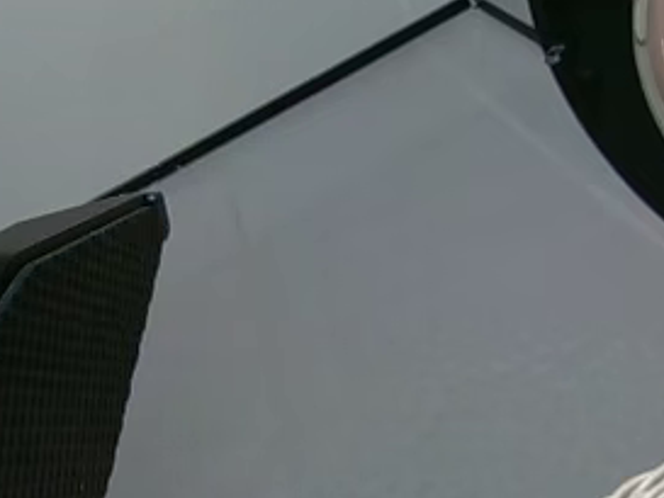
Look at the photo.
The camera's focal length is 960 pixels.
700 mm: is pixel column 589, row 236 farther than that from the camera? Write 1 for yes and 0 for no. 1
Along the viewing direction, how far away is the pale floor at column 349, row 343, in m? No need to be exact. Depth: 1.12 m.
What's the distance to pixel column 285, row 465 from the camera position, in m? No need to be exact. Roughly 1.00 m.
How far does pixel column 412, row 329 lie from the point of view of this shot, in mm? Roughly 1082 mm.
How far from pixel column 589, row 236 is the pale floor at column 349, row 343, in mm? Around 300 mm, point to point.
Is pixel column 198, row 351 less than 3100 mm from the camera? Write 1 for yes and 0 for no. 1
